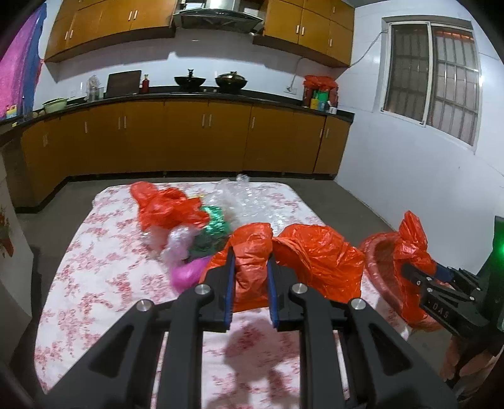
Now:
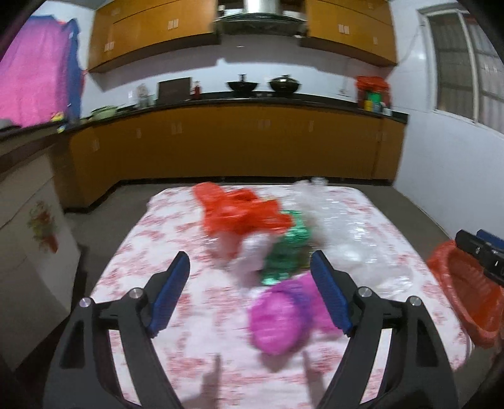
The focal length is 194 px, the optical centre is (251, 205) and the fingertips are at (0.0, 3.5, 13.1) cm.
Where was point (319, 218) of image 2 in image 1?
[238, 213]
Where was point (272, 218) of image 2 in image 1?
[192, 214]
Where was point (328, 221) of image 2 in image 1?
[246, 216]
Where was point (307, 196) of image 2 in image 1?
[228, 194]
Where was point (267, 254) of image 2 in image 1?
[189, 245]
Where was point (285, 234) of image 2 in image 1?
[206, 228]
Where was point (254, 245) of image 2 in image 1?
[177, 237]
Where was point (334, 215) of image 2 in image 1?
[254, 210]
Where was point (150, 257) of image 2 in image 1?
[96, 252]
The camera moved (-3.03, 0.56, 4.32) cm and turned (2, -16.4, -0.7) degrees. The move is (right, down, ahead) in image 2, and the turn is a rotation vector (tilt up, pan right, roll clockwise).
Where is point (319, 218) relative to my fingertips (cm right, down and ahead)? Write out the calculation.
In image 1: (238, 213)
Lens distortion: too large to triangulate
Depth by eye ≈ 26.9 cm
Right of the camera ≈ 10.0 cm
Down from the camera ≈ 1.8 cm
Offset = (right, down, depth) − fingertips = (10.0, 1.8, 26.9) − (0.0, 3.5, 13.1) = (10.0, -1.7, 13.8) cm
Between the fingers? no
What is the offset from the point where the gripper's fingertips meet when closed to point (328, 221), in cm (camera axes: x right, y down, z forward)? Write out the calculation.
In image 1: (246, 216)
Lens distortion: too large to triangulate
Depth by eye ≈ 26.5 cm
Right of the camera ≈ 11.1 cm
Down from the camera ≈ 2.3 cm
Offset = (right, down, depth) − fingertips = (11.1, 2.3, 26.5) − (0.0, 3.5, 13.1) = (11.1, -1.2, 13.4) cm
Between the fingers? no
